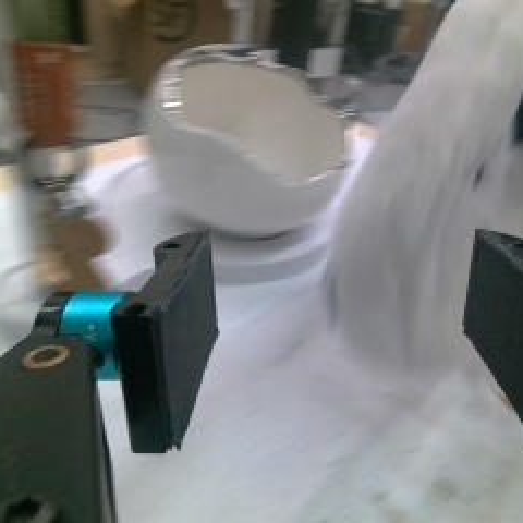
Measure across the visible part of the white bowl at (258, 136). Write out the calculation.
Real size ≈ 12.0 cm
Opposite edges: (147, 110), (340, 180)
Size in pixels = √((340 - 147)² + (180 - 110)²) = 205 px
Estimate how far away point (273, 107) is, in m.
0.334
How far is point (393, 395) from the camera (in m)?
0.240
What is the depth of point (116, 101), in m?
2.322
